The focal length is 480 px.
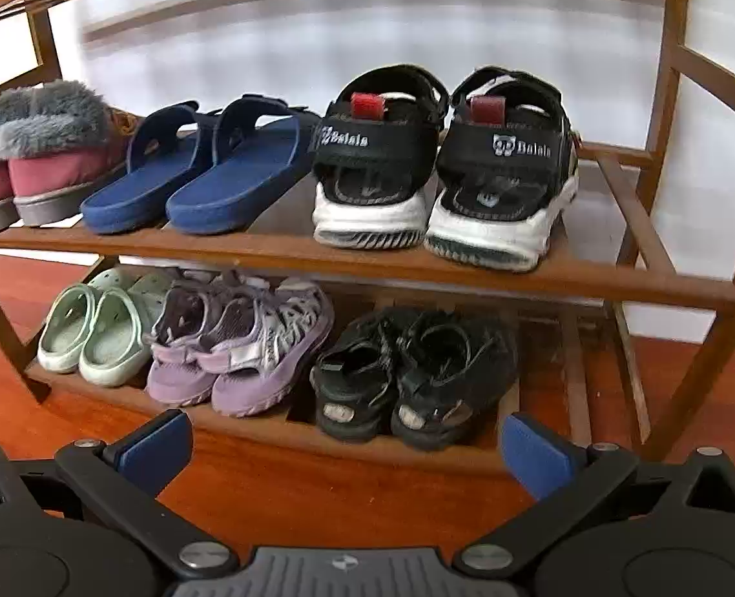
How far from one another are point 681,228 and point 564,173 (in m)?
0.32

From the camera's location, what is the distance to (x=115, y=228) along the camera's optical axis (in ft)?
1.00

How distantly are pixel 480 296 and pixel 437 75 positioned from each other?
0.25 m

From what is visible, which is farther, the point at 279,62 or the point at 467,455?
the point at 279,62

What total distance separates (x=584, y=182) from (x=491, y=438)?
276 mm

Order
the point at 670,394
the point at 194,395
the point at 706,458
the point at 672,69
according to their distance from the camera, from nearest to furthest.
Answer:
the point at 706,458 → the point at 672,69 → the point at 194,395 → the point at 670,394

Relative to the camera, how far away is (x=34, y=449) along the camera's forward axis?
1.478 ft

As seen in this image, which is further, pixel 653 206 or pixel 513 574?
pixel 653 206

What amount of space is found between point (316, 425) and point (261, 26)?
0.40m

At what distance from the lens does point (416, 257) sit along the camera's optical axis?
27.3 cm

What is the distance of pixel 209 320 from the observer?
1.467ft

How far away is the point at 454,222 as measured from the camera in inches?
10.03

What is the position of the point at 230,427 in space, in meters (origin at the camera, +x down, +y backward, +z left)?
(0.120, -0.423, 0.126)

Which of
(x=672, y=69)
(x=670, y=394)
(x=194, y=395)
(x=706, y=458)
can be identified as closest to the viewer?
(x=706, y=458)

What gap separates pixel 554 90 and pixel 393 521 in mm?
367

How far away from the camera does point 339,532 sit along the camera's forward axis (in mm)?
394

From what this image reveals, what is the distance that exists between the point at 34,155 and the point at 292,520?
1.269ft

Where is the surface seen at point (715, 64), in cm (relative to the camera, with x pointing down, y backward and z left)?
(-17.1, -25.4, -25.8)

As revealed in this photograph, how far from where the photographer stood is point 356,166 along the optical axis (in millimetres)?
258

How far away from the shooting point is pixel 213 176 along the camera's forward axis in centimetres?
33.7

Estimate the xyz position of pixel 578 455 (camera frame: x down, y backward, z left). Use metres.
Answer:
(0.033, -0.090, -0.044)

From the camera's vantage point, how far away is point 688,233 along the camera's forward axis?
0.46 metres

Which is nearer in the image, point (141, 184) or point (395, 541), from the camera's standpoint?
point (141, 184)
